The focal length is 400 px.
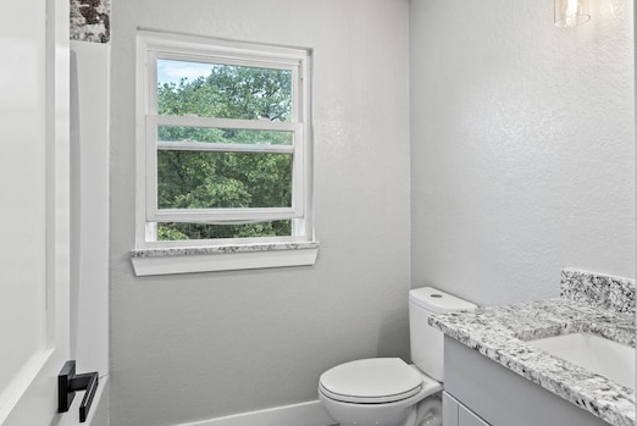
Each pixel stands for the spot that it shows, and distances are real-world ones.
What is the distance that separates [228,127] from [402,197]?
3.49 ft

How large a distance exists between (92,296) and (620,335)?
6.46 feet

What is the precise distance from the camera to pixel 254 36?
2.09 meters

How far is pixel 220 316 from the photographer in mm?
2079

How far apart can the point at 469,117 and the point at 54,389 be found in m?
1.80

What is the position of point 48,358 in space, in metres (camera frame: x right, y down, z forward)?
(-0.40, 0.22, 0.62)

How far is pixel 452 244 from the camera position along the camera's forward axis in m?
2.01

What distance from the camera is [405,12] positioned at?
234 centimetres

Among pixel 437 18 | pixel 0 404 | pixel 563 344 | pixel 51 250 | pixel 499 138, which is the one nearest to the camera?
pixel 0 404

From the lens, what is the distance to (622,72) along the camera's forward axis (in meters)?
1.18

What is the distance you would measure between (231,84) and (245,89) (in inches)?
3.2

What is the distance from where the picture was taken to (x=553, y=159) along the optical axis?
56.7 inches

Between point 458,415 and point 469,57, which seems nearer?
point 458,415

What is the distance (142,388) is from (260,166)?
1.24 metres

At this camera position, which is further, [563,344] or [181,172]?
[181,172]

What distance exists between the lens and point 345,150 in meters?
2.26

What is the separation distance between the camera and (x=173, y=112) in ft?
6.86

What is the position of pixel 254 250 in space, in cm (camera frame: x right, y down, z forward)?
(-33, 19, 211)

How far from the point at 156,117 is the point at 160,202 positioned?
0.42 metres

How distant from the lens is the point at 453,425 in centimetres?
113

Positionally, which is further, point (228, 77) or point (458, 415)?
point (228, 77)

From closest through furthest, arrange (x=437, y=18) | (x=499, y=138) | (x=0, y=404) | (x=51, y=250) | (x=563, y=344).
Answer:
1. (x=0, y=404)
2. (x=51, y=250)
3. (x=563, y=344)
4. (x=499, y=138)
5. (x=437, y=18)

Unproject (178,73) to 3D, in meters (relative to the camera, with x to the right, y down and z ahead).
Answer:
(-0.73, -0.73, 2.10)
